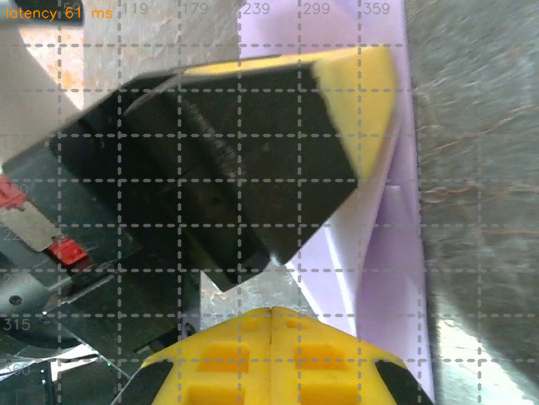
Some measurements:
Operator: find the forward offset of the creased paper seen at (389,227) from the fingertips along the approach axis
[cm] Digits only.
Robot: 2.8
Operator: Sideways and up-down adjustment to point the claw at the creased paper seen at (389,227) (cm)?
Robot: 3.9 to the right, 1.5 up
